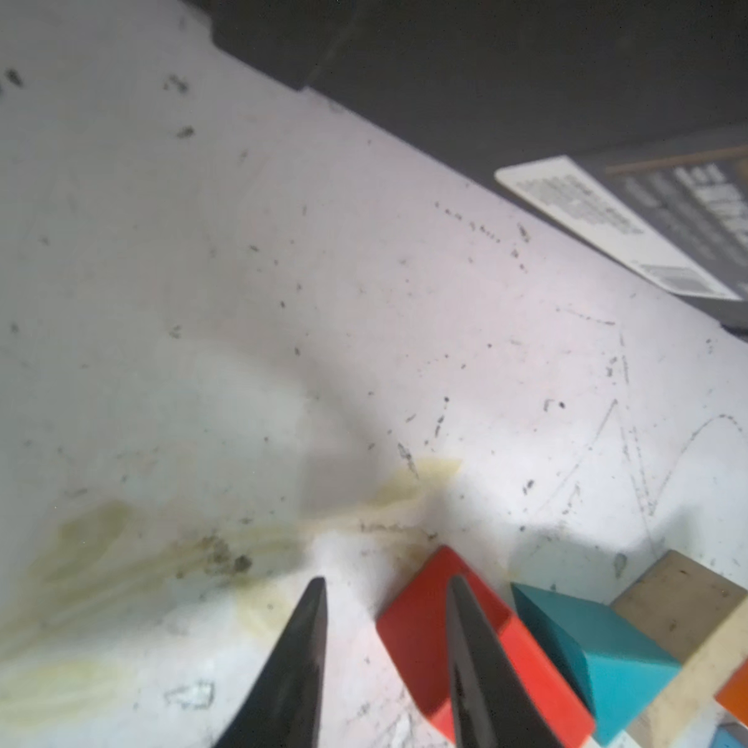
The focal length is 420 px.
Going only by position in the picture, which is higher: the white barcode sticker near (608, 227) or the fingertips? The white barcode sticker near (608, 227)
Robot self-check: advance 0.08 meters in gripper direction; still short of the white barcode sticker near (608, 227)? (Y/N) N
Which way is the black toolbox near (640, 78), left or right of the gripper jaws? Right
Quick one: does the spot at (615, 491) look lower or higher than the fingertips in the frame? Higher
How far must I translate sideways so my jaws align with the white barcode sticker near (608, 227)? Right: 5.1 centimeters
